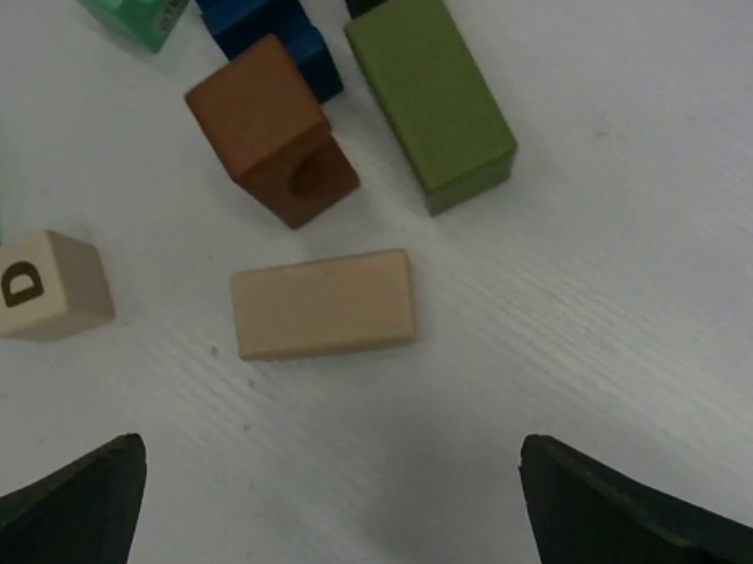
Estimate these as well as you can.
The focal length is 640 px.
Does dragging the brown block at pixel 257,110 rightward take it away from the middle of the image? Answer in JSON.

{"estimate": "no"}

Scanning the photo from left to right, which object comes up first: the tan block at pixel 45,286 or the small olive-green wooden block at pixel 424,78? Answer in JSON.

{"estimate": "the tan block"}

Would moving the brown block at pixel 257,110 a bit to the left, as the camera sees it, bring it sideways closer to the tan block at pixel 45,286? Answer in JSON.

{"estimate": "yes"}

